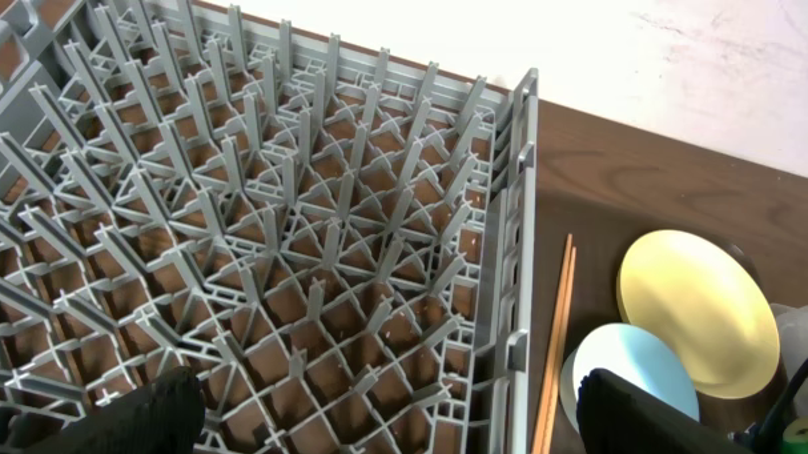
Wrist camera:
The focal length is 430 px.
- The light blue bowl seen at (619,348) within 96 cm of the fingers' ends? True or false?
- true
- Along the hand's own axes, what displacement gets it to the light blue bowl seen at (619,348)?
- right by 21.9 cm / down by 19.5 cm / forward by 24.7 cm
